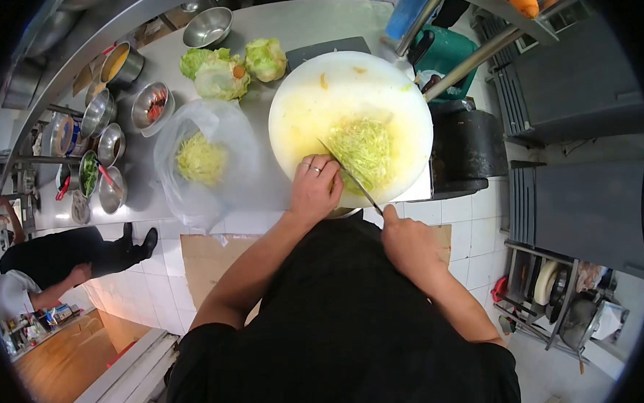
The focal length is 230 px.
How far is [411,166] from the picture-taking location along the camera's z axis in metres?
0.449

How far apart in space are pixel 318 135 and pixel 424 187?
327mm

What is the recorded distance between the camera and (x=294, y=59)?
0.499 meters

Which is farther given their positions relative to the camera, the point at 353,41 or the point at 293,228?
the point at 353,41

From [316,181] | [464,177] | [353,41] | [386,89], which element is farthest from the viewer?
[464,177]

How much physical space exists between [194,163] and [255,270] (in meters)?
0.338

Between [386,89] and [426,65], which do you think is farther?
[426,65]

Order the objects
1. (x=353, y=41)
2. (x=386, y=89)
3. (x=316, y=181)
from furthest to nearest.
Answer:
(x=353, y=41), (x=386, y=89), (x=316, y=181)

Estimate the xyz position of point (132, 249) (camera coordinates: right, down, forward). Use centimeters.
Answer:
(-140.2, 34.0, 118.3)

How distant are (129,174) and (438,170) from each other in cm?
115.8

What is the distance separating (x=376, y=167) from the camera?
0.430 metres

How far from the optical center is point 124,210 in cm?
52.3

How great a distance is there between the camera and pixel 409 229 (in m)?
0.329

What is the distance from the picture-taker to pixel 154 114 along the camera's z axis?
1.630ft

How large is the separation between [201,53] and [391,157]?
56.7cm

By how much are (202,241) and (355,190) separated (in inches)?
50.98

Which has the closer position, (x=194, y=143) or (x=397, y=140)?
(x=397, y=140)

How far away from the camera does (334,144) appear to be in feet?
1.469

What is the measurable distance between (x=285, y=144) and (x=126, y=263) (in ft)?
5.225

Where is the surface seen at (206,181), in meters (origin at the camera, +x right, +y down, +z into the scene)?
(-0.304, -0.056, 0.538)

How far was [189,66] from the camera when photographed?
446 mm

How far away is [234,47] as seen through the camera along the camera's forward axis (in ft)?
1.779

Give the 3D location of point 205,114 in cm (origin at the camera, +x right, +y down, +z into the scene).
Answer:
(-24.9, -18.7, 40.8)
